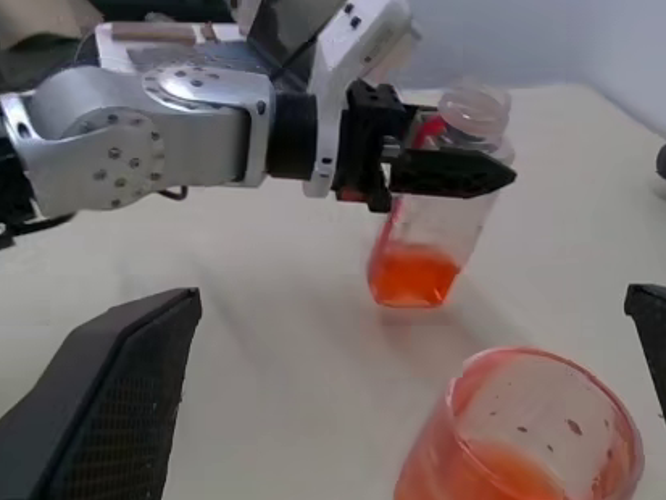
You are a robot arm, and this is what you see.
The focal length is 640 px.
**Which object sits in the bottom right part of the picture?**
A reddish, see-through cup

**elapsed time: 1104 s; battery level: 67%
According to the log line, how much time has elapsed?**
The elapsed time is 1104 s.

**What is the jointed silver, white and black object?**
It is a robot arm with a gripper at its end.

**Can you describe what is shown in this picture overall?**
A silver, white and black robot arm reaches in from the left and grips a clear bottle holding some orange-red liquid above a pale surface. In the foreground is an open cup with a reddish tint and similar liquid inside. Dark gripper fingers show at the left and right edges.

**Depth of the bottle seen at (x=434, y=207) from the viewer, in centimetres? Digits only.**
39.1

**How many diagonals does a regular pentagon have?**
A regular pentagon has five diagonals.

**Judge whether the point at (x=386, y=349) lies more than 70 centimetres away from the camera. True or false?**
false

